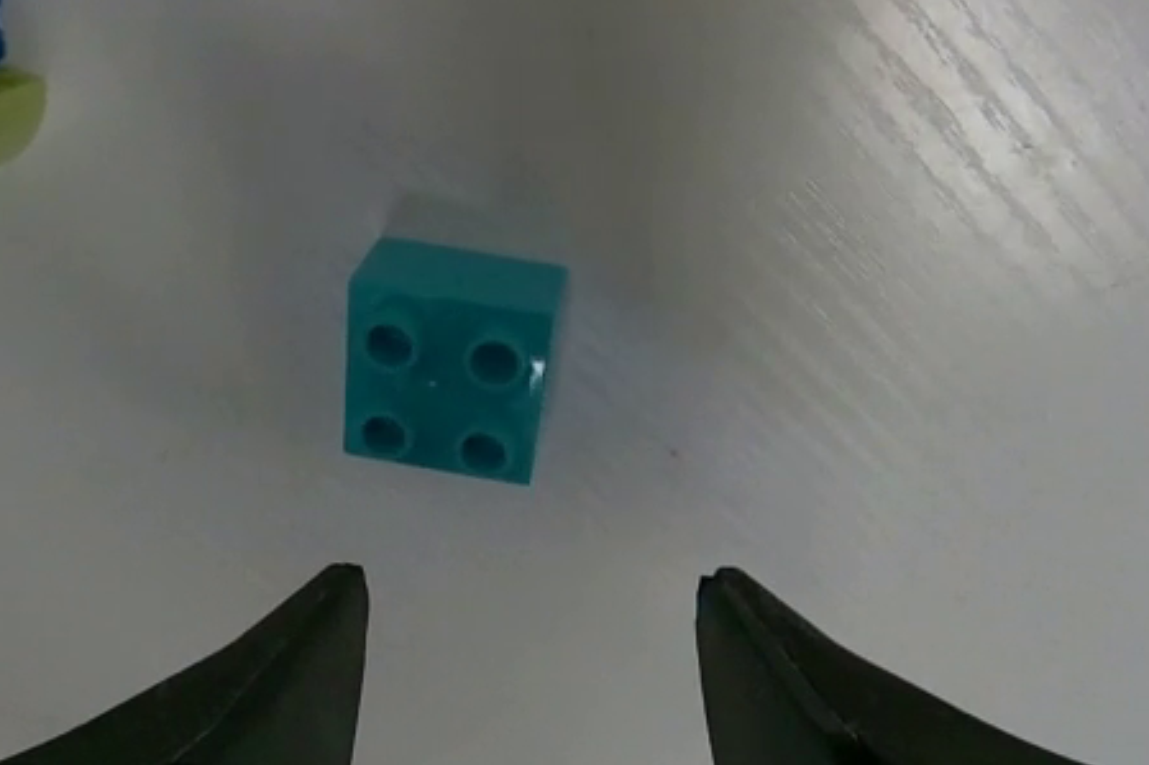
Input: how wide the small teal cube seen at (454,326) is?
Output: 3.0 cm.
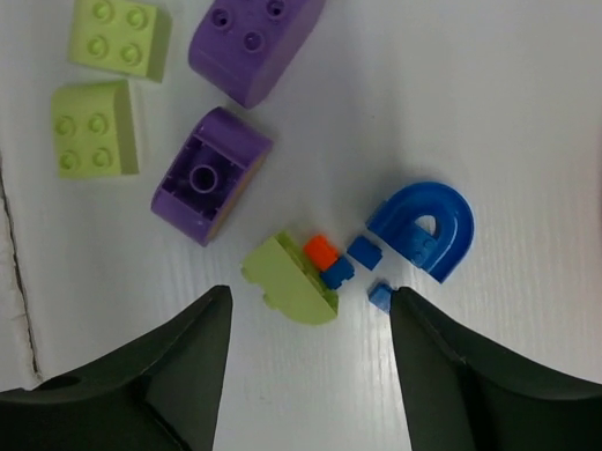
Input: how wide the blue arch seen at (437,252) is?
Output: 4.5 cm.
